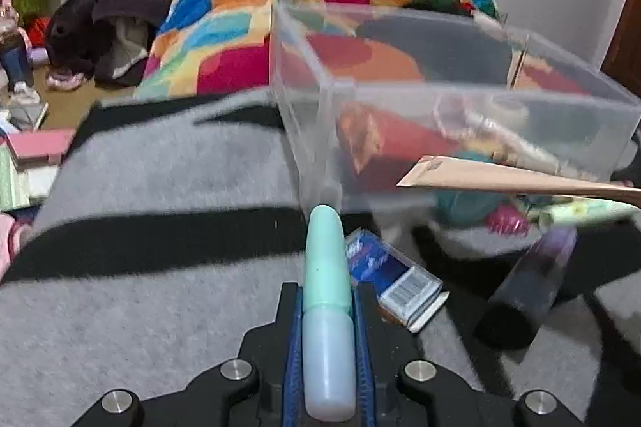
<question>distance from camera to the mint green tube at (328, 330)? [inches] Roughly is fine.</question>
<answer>About 4 inches from the camera.</answer>
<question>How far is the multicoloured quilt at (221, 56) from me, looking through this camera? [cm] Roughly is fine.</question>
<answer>About 48 centimeters from the camera.</answer>
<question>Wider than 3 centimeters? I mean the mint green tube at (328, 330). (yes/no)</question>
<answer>No</answer>
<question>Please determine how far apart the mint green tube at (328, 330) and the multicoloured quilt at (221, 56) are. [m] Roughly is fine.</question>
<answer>It comes to 0.46 meters.</answer>
